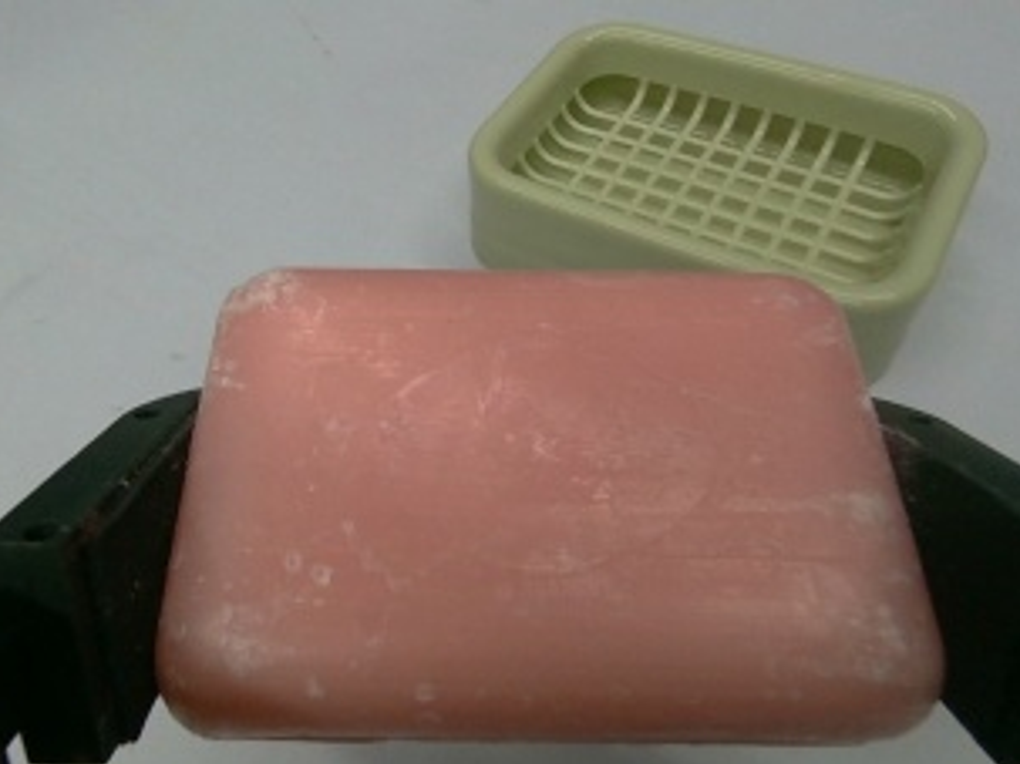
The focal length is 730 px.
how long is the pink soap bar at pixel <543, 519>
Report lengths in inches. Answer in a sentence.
Tip to tip, the pink soap bar at pixel <543, 519> measures about 2.8in.
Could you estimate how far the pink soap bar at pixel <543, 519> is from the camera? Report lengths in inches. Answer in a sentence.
The depth at the pink soap bar at pixel <543, 519> is 2.8in.
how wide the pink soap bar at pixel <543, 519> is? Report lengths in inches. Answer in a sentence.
In reality, the pink soap bar at pixel <543, 519> is 1.9in wide.
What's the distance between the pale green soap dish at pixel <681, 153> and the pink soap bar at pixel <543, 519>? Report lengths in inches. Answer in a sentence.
The distance from the pale green soap dish at pixel <681, 153> to the pink soap bar at pixel <543, 519> is 7.1in.
